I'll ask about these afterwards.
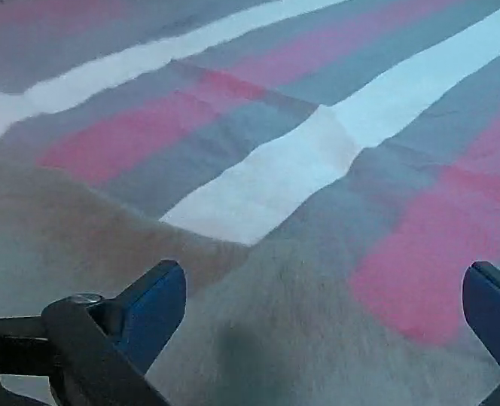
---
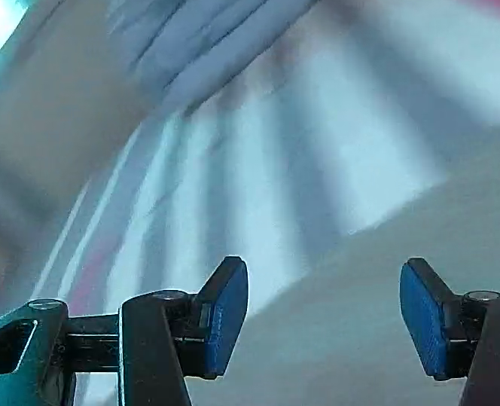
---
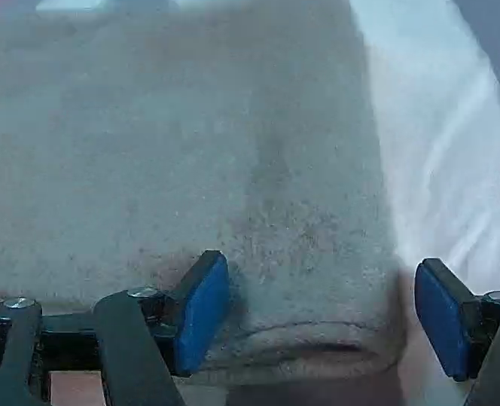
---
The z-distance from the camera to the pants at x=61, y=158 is 18.0 centimetres.
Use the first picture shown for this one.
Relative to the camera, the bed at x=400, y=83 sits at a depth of 40.4 centimetres.
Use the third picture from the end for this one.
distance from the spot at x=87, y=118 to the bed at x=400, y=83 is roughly 22.8 centimetres
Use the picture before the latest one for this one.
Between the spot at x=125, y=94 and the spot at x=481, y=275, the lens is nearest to the spot at x=481, y=275.
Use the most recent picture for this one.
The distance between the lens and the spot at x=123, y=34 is 23.6 centimetres.
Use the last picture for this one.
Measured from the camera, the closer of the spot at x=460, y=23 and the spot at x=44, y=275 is the spot at x=44, y=275.
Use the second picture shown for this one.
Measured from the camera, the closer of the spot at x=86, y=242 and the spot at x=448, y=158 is the spot at x=448, y=158.
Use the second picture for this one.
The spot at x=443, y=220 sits 24.1 centimetres from the camera.
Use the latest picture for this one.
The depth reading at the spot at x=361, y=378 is 11.5 centimetres.
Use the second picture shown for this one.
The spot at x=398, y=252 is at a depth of 25.0 centimetres.
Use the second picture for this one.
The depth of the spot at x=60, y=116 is 180.2 centimetres.
